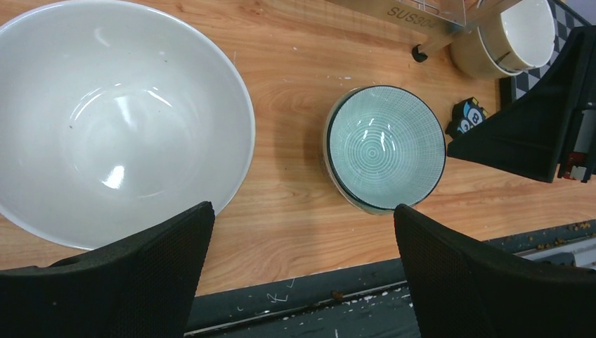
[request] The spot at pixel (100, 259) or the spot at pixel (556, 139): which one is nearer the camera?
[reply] Should be the spot at pixel (100, 259).
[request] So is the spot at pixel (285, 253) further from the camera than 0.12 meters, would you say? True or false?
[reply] True.
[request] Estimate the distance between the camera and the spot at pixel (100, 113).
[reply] I'd say 0.229 meters.
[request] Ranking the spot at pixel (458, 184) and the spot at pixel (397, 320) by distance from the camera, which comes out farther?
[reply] The spot at pixel (458, 184) sits farther back.
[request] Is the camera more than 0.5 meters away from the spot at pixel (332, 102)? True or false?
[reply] False.
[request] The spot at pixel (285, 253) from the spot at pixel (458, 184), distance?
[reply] About 0.267 meters.
